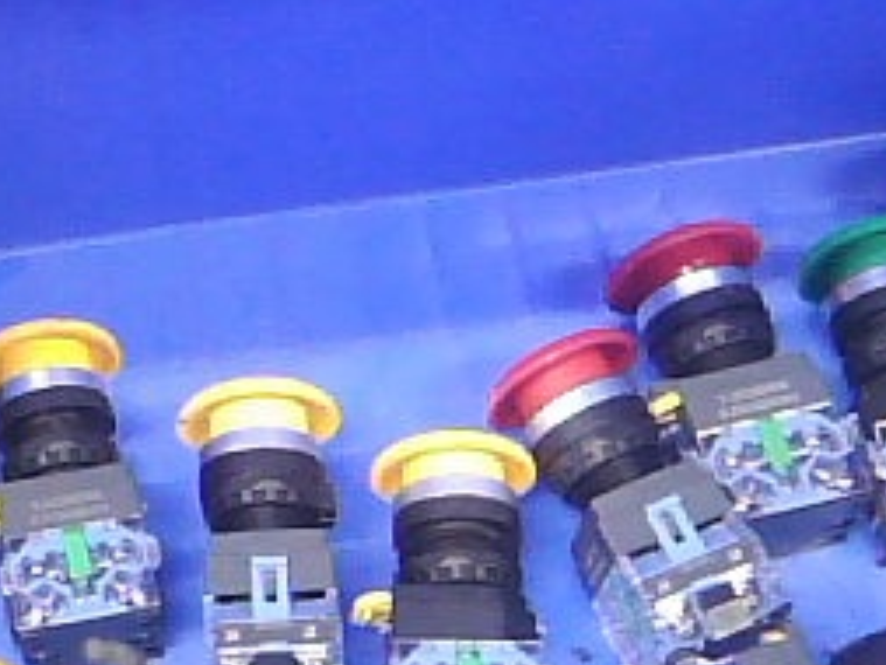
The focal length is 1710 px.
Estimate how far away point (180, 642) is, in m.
0.391
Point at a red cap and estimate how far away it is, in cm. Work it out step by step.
Location: (719, 243)
Edge pixels: (607, 288), (757, 231)
Size in the image = sqrt((757 - 607)^2 + (288 - 231)^2) = 160 px
Real size ≈ 3.7 cm
Depth = focal length * real size / size in the image = 1710 * 3.7 / 160 = 39.5 cm
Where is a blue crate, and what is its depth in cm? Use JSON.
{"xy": [292, 33], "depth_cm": 40.5}
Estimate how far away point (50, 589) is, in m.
0.381
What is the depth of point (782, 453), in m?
0.387
